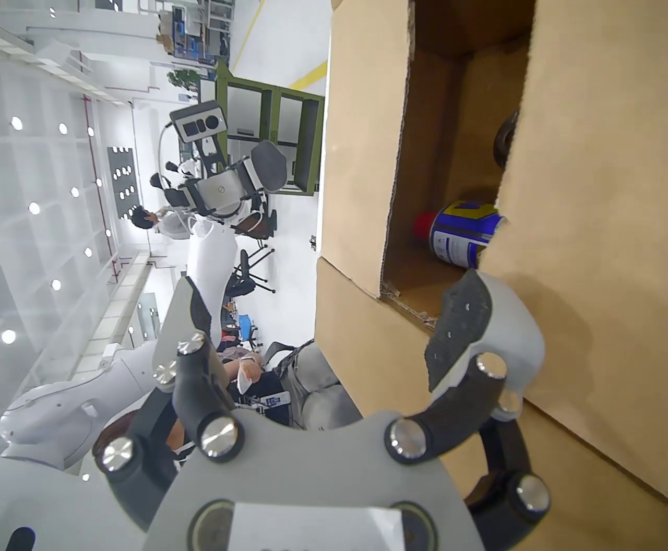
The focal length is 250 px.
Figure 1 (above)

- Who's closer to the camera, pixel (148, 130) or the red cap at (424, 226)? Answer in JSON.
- {"value": "red cap at (424, 226)"}
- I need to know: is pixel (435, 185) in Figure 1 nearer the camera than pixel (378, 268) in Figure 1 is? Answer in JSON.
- {"value": false}
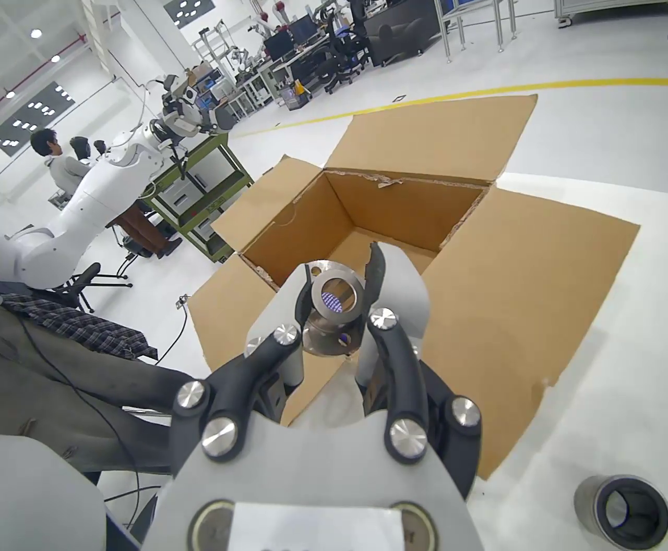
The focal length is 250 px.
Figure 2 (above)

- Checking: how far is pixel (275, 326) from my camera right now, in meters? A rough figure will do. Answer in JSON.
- {"value_m": 0.09}
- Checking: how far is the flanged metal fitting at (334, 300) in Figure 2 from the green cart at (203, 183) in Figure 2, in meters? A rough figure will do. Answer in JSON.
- {"value_m": 2.11}
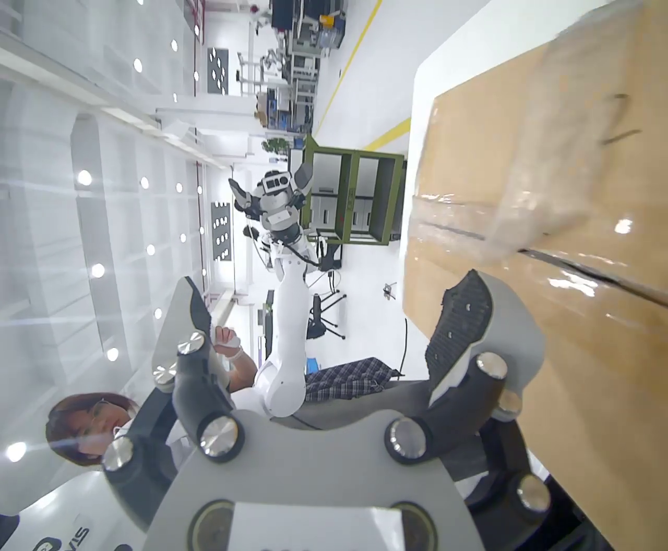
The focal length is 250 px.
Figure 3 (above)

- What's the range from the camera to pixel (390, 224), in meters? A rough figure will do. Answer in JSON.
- {"value_m": 1.77}
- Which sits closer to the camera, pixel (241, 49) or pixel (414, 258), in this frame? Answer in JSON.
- {"value": "pixel (414, 258)"}
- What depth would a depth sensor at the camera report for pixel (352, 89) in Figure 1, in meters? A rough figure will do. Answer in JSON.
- {"value_m": 0.19}
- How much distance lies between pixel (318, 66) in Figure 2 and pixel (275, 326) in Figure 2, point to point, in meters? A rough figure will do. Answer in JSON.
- {"value_m": 5.07}
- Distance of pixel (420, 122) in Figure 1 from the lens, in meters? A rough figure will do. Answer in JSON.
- {"value_m": 0.28}
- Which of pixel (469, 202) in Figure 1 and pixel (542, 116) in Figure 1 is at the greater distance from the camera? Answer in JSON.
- {"value": "pixel (469, 202) in Figure 1"}
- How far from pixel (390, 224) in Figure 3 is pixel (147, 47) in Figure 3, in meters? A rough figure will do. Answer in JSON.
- {"value_m": 5.40}
